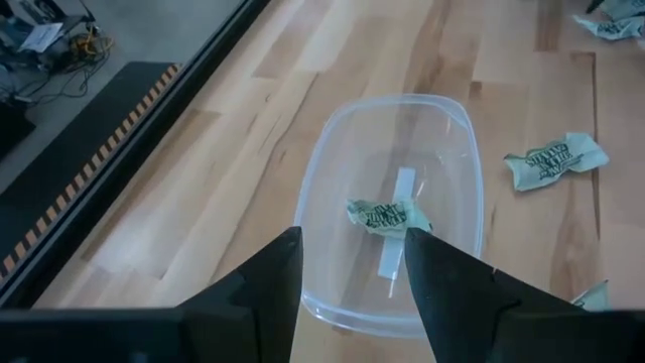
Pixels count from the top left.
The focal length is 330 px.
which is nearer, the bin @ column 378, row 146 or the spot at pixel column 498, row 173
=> The spot at pixel column 498, row 173
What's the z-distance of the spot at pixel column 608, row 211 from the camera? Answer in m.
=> About 0.192 m
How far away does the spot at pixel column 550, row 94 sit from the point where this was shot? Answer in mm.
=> About 247 mm
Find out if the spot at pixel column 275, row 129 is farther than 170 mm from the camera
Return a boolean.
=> True
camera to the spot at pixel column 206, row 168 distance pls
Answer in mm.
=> About 288 mm
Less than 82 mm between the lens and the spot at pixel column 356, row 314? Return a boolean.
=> False
